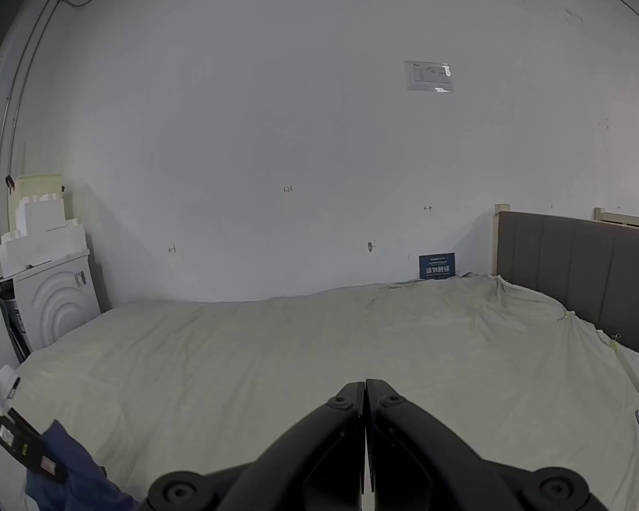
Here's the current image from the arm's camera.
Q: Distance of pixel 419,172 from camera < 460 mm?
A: no
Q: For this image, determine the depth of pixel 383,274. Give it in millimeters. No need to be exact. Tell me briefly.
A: The camera is separated from pixel 383,274 by 1166 mm.
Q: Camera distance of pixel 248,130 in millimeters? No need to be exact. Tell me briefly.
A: The image puts pixel 248,130 at a depth of 1106 mm.
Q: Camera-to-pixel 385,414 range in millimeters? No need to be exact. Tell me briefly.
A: Pixel 385,414 sits 72 mm from the camera.
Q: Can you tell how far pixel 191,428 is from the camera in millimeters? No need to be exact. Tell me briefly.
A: The depth of pixel 191,428 is 411 mm.
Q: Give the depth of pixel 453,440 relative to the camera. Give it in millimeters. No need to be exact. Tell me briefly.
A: The range from the camera to pixel 453,440 is 54 mm.
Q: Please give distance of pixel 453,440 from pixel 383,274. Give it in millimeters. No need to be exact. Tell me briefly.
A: The 3D distance between pixel 453,440 and pixel 383,274 comes to 1140 mm.
